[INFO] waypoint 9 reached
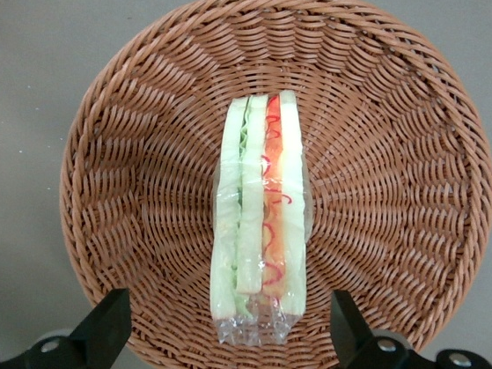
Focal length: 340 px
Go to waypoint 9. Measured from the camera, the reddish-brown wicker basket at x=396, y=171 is 261 mm away.
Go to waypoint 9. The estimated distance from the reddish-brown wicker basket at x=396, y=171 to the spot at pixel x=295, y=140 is 103 mm.
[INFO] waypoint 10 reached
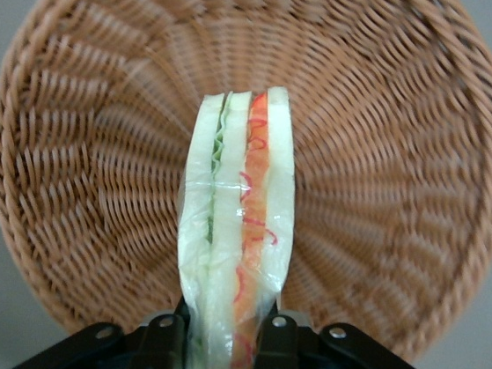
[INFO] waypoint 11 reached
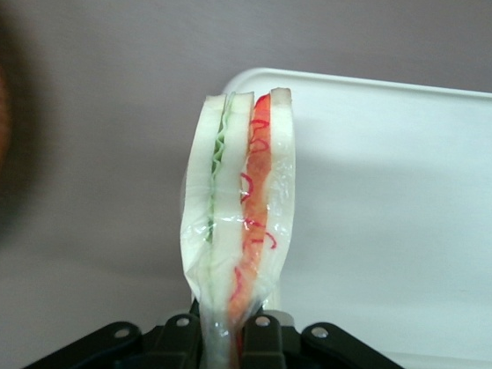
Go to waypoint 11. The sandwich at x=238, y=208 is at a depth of 131 mm.
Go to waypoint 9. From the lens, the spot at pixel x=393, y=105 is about 243 mm away.
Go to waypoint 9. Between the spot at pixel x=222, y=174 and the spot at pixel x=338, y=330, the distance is 109 mm.
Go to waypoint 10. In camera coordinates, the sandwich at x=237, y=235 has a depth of 136 mm.
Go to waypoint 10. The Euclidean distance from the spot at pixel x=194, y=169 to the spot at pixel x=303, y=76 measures 107 mm.
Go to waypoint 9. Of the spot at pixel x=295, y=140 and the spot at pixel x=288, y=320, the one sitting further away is the spot at pixel x=295, y=140.
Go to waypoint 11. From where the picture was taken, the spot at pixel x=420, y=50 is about 258 mm away.
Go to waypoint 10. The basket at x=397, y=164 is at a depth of 222 mm.
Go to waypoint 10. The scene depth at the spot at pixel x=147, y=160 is 234 mm.
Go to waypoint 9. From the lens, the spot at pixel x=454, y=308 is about 233 mm away.
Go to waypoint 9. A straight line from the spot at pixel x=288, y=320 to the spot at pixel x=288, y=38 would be 178 mm long.
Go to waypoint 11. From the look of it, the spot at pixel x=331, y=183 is 286 mm from the camera.
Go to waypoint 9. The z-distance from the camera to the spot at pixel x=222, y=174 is 204 mm.
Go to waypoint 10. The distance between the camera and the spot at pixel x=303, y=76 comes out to 213 mm.
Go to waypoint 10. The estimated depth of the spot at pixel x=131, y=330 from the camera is 238 mm.
